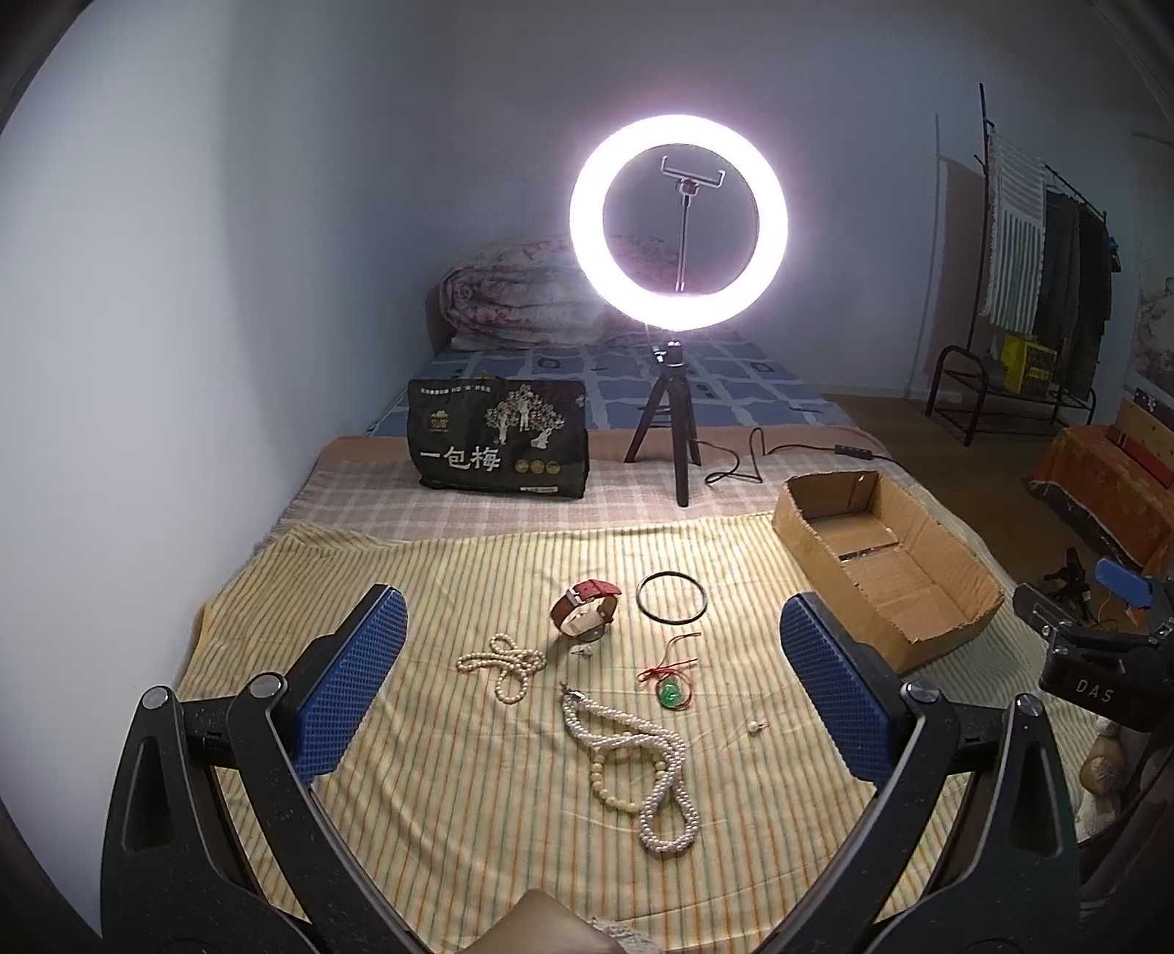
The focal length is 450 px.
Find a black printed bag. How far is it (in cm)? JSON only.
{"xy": [500, 441], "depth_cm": 55.8}
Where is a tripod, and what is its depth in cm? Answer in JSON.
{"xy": [680, 410], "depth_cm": 56.1}
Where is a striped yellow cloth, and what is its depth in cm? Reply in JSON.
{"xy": [456, 793], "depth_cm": 24.4}
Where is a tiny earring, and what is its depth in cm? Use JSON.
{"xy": [756, 727], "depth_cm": 28.8}
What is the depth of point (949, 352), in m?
1.51
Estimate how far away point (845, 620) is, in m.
0.35
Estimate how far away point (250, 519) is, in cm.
44.8
